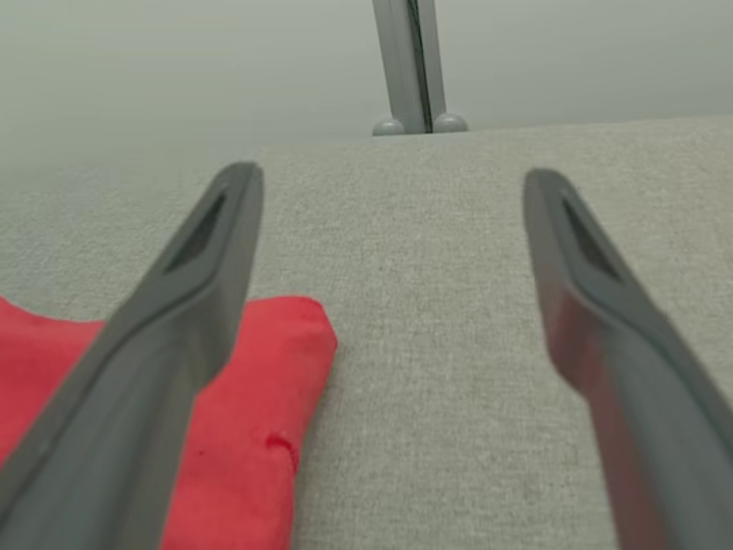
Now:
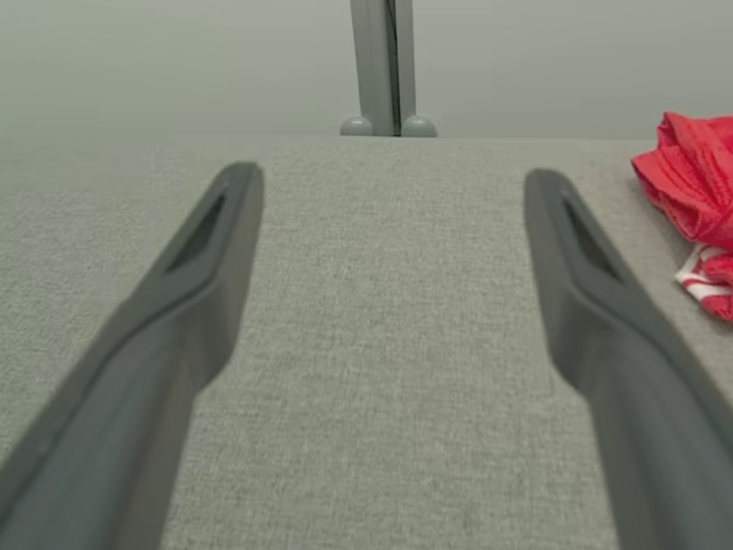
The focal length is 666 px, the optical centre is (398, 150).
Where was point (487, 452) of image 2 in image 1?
[541, 426]
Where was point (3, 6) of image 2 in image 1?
[39, 37]
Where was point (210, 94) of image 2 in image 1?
[242, 108]
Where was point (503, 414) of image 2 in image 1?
[554, 389]
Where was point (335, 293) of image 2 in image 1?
[380, 285]
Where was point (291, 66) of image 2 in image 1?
[319, 74]
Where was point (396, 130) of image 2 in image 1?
[428, 127]
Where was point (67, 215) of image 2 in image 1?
[117, 229]
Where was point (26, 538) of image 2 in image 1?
on the gripper
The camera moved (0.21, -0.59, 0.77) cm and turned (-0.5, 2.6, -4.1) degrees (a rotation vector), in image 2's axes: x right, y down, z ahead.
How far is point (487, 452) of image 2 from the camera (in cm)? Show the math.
Match in image 1: (541, 426)
Lens distortion: small
With the camera's turn undone = (541, 426) rotated by (0.5, -2.6, 4.1) degrees = (490, 425)
Parallax in y = 425 - 452 = -27 px
Pixels from centre = 425 - 150 = 275 px
Depth = (focal length * move down - pixels from centre * move ahead) / parallax = (666 * (-0.59) - 275 * 0.77) / (-27) = (-392.94 - 211.75) / (-27) = -604.69 / (-27) = 22.4 cm
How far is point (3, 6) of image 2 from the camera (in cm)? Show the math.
Match in image 1: (39, 37)
Lens distortion: small
With the camera's turn undone = (39, 37) rotated by (0.5, -2.6, 4.1) degrees = (8, 1)
Parallax in x = 8 - 3 = 5 px, too small to triangulate
Depth ≈ 76.0 cm
